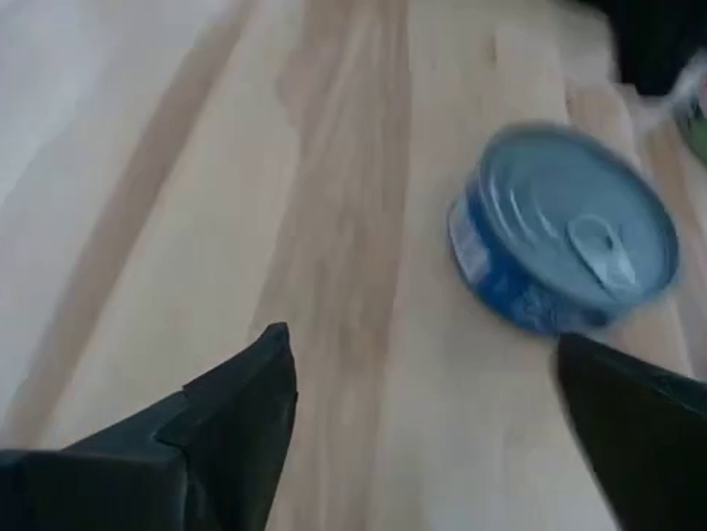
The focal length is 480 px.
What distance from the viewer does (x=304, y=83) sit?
23.2cm

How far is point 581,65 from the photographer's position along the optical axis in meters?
0.300

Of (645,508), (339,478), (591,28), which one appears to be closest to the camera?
(645,508)

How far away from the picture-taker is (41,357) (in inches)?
5.66

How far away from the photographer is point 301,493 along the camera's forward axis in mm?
138

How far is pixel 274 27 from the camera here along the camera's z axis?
25.0cm

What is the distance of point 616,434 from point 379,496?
0.082 m

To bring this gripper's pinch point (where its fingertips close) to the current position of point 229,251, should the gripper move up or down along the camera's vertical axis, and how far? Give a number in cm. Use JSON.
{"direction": "up", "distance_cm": 2.4}

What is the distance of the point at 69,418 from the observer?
13.7 centimetres

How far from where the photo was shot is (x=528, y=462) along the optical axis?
0.156 m

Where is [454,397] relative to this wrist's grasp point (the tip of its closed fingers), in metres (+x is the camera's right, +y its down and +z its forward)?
(0.016, 0.027, 0.055)

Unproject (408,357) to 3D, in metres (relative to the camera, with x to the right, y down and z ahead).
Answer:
(0.020, 0.033, 0.168)

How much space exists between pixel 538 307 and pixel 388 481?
0.257 ft

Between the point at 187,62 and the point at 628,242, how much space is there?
203 millimetres

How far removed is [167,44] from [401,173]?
123 mm

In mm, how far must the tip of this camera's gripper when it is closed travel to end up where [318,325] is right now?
67

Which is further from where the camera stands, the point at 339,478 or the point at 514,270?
the point at 514,270

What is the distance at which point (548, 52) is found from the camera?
30.0 centimetres

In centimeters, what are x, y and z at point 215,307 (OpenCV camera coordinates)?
(-4.6, 1.4, 16.3)

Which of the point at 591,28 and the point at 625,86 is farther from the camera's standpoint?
the point at 591,28

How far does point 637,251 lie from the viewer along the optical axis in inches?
6.67

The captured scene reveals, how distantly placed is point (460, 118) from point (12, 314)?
0.205 metres

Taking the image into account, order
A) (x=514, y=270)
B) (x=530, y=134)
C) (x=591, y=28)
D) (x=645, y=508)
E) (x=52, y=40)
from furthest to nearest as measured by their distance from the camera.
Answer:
(x=591, y=28) → (x=52, y=40) → (x=530, y=134) → (x=514, y=270) → (x=645, y=508)

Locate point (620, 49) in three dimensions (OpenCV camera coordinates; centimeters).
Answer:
(8.6, -7.0, 14.8)

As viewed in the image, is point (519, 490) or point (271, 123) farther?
point (271, 123)

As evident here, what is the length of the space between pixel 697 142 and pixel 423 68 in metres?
0.173

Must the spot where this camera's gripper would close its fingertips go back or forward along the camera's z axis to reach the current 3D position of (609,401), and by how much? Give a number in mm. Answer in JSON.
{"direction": "back", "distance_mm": 26}
